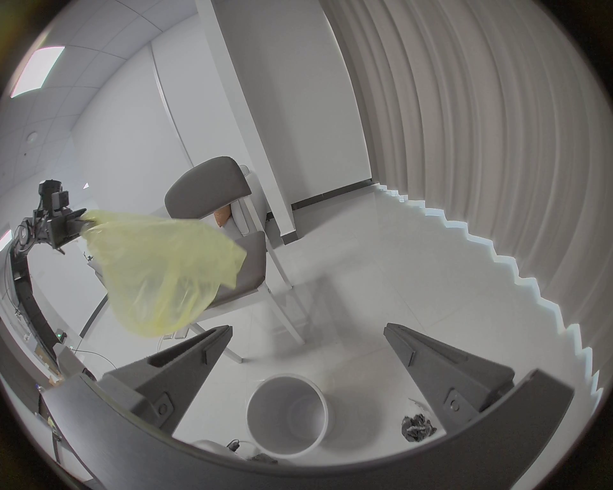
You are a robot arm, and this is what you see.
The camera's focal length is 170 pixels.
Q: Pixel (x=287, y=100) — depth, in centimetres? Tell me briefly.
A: The scene depth at pixel (x=287, y=100) is 141 cm.
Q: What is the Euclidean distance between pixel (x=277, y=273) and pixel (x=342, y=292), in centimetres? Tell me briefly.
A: The 3D distance between pixel (x=277, y=273) and pixel (x=342, y=292) comes to 51 cm.
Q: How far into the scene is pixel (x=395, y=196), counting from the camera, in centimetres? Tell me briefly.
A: The depth of pixel (x=395, y=196) is 159 cm.
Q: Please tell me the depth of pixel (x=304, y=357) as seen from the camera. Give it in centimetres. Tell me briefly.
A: The camera sees pixel (x=304, y=357) at a depth of 63 cm.
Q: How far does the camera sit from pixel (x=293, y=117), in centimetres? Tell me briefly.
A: The camera sees pixel (x=293, y=117) at a depth of 152 cm.
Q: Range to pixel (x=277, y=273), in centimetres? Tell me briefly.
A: The scene depth at pixel (x=277, y=273) is 117 cm.
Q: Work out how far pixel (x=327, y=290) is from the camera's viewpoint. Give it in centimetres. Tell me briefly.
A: The distance from the camera to pixel (x=327, y=290) is 90 cm.
